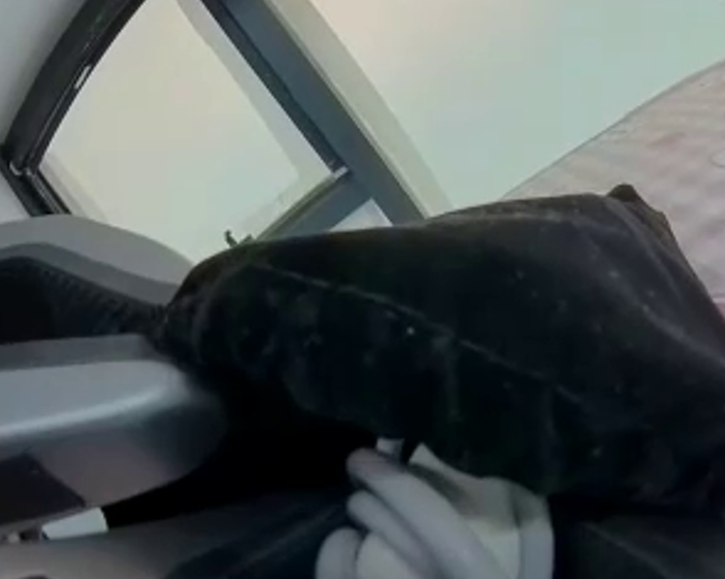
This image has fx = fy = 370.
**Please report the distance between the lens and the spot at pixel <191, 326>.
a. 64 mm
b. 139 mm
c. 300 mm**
a. 64 mm

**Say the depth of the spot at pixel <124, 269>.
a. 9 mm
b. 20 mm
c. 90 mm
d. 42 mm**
c. 90 mm

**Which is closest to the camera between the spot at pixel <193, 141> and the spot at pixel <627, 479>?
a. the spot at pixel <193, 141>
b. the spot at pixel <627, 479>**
b. the spot at pixel <627, 479>

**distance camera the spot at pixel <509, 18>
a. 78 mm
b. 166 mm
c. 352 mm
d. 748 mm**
d. 748 mm

